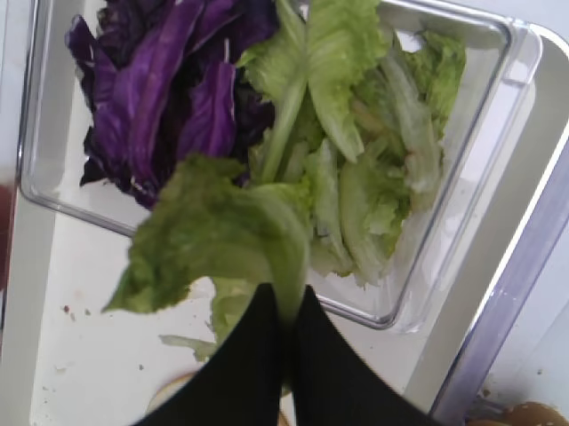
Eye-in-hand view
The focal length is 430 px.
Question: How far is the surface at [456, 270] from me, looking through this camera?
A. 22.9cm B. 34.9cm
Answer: A. 22.9cm

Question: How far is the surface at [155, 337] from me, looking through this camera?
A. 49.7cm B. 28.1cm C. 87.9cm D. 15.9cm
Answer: B. 28.1cm

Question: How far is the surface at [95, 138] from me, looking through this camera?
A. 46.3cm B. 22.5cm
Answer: B. 22.5cm

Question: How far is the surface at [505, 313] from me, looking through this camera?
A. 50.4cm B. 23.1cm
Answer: B. 23.1cm

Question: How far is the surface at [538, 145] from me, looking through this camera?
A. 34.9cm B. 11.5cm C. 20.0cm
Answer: C. 20.0cm

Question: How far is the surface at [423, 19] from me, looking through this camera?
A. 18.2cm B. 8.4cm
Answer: A. 18.2cm

